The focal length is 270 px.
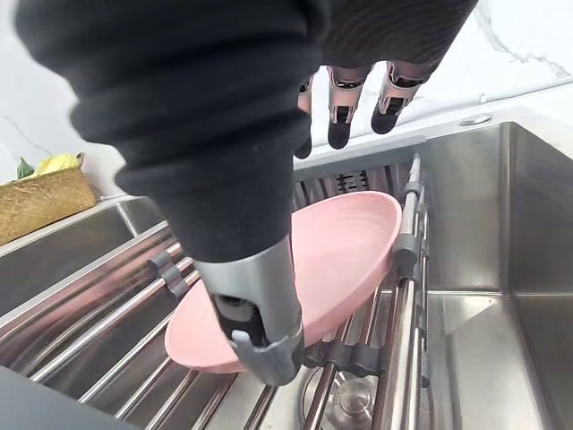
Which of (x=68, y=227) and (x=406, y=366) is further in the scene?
(x=68, y=227)

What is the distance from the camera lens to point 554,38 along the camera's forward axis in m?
0.32

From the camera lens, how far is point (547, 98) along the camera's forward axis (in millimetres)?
345

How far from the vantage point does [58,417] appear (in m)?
0.07

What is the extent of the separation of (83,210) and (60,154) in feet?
0.50

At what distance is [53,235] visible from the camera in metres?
0.49

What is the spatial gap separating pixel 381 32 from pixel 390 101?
0.337 feet

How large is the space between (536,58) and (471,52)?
0.08 m

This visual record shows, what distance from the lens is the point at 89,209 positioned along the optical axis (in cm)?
54.2

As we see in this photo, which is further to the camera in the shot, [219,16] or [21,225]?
[21,225]

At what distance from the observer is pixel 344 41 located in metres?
0.08

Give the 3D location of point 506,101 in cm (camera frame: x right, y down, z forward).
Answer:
(30.5, -16.8, 36.3)

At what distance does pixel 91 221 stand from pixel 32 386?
1.801ft

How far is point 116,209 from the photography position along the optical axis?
54.8 cm

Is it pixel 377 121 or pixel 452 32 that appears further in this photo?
pixel 377 121

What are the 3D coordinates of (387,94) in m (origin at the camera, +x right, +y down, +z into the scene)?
(0.066, -0.081, 0.168)

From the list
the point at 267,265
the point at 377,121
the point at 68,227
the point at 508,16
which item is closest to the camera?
the point at 267,265

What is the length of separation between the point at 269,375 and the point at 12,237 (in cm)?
67.6

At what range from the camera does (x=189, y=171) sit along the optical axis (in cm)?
4.9

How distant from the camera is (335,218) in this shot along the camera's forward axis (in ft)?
0.86

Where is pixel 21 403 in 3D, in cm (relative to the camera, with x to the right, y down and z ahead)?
(-6.9, 4.8, 7.0)

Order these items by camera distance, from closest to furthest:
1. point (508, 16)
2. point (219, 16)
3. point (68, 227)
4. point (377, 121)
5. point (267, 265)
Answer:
point (219, 16)
point (267, 265)
point (377, 121)
point (508, 16)
point (68, 227)

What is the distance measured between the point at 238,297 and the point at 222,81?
0.172 feet
